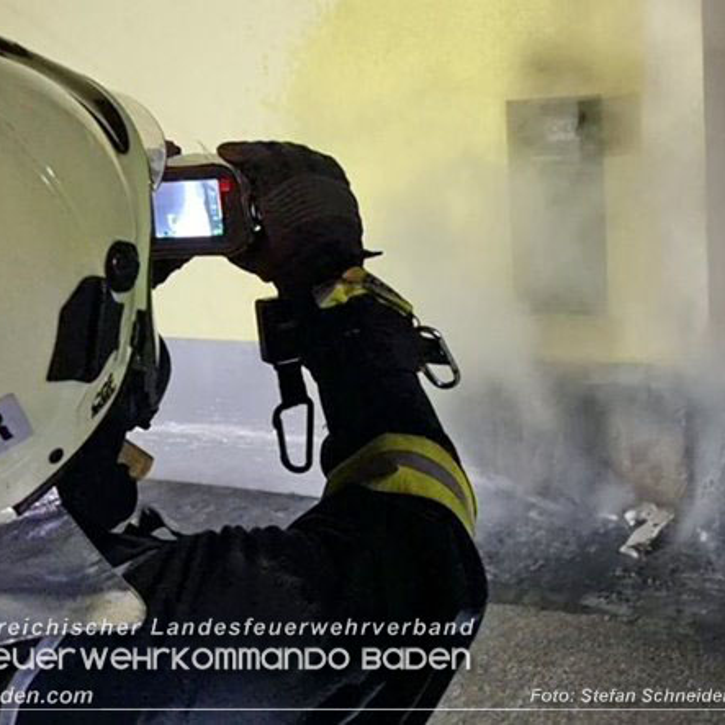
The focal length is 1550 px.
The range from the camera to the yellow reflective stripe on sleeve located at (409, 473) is 1.2 meters.
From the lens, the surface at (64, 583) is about 1.1 meters away.
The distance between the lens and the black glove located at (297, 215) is 1.3 meters.
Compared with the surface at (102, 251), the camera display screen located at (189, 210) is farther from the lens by 0.2 meters.
